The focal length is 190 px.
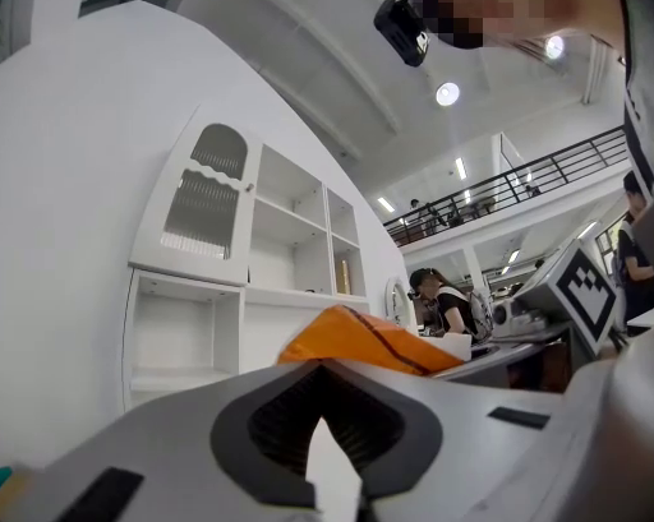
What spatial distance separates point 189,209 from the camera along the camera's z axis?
439 mm

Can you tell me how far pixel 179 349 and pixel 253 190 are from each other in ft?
1.97

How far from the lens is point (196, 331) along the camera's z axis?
21.33 inches

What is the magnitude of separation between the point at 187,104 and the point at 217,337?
1230mm

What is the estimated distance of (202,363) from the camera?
1.698 feet

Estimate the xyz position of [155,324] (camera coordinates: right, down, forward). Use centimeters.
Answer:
(-53.2, 19.9, 44.7)

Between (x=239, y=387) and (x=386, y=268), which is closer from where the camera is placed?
(x=239, y=387)

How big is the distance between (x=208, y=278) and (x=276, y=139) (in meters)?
1.24

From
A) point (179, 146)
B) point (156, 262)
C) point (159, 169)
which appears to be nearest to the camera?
point (156, 262)

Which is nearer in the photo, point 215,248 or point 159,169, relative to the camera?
point 215,248

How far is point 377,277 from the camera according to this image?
5.866 feet

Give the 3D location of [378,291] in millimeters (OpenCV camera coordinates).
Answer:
(471, 276, 1714)

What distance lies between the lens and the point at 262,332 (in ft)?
2.46

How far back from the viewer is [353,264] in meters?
1.09

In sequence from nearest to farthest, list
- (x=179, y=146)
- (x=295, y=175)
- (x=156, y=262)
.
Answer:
1. (x=156, y=262)
2. (x=179, y=146)
3. (x=295, y=175)

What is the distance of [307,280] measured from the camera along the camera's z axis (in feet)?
2.98

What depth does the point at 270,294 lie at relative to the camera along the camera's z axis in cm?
62.3

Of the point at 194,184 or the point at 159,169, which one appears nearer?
the point at 194,184

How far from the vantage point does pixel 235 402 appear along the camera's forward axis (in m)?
0.06

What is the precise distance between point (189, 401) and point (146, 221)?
49.6 cm

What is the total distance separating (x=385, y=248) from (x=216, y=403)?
2.28m

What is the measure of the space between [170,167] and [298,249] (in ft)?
2.20

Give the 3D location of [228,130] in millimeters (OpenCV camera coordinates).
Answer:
(-379, -522, 620)
